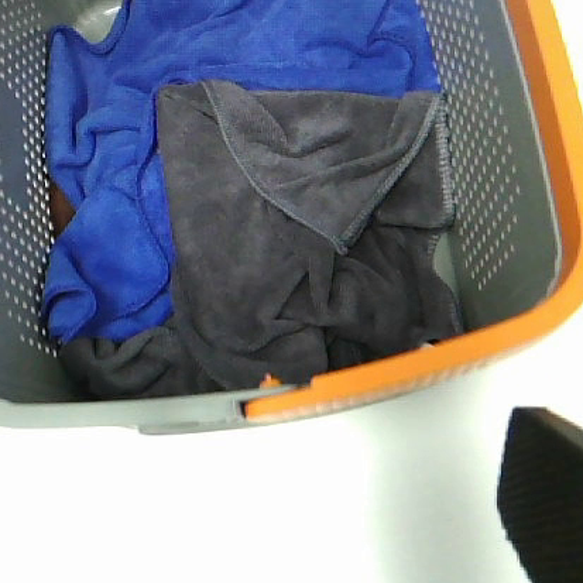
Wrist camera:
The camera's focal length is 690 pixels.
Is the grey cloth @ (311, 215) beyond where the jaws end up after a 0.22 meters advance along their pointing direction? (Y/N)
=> Y.
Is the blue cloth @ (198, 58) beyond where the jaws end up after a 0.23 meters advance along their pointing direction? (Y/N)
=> Y.
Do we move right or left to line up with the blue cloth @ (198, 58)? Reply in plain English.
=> The side of the gripper that the blue cloth @ (198, 58) is on is the left.
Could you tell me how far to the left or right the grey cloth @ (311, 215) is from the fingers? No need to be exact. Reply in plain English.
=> The side-to-side move that centers the gripper on the grey cloth @ (311, 215) is 2 inches right.
